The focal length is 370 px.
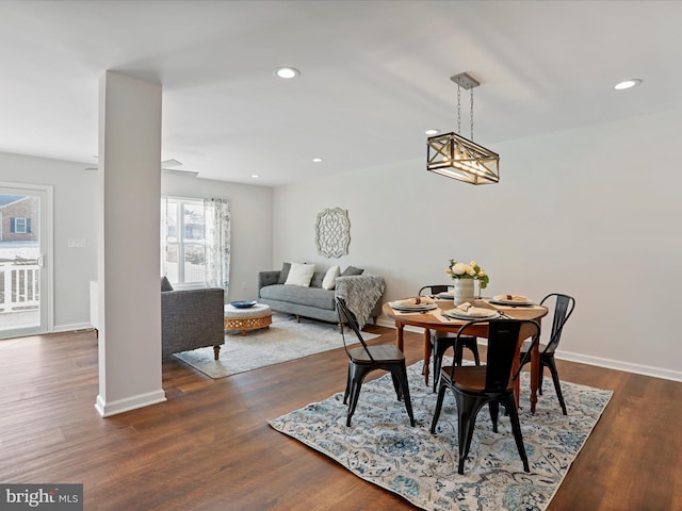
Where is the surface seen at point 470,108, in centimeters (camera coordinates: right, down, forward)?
(118, -135, 341)

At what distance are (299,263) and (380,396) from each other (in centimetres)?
435

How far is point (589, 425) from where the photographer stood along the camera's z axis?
256 cm

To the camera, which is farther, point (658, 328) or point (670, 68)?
point (658, 328)

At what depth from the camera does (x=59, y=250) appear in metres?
5.36

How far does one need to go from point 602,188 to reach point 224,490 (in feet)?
14.0

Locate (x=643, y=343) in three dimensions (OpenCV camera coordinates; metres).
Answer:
(2.96, 0.86, 3.64)

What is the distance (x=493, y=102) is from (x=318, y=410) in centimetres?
297

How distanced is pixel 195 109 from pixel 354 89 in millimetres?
1526

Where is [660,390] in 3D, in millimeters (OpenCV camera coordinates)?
(2768, 1169, 3229)

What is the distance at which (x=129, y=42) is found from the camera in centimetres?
231

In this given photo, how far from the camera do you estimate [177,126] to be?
12.9 feet

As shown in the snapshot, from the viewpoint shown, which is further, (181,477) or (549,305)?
(549,305)

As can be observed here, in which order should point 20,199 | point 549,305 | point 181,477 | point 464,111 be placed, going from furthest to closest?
point 20,199 > point 549,305 > point 464,111 > point 181,477

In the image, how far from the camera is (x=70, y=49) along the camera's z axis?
94.7 inches

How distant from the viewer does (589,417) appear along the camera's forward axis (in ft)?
8.74

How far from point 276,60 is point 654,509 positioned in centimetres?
329

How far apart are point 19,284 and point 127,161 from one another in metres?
3.87

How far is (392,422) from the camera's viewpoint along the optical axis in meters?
2.58

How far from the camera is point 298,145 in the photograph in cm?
473

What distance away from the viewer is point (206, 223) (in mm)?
7141

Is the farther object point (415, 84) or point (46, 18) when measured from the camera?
point (415, 84)

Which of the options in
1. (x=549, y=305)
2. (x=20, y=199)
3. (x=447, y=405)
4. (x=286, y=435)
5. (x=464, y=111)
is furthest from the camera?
(x=20, y=199)
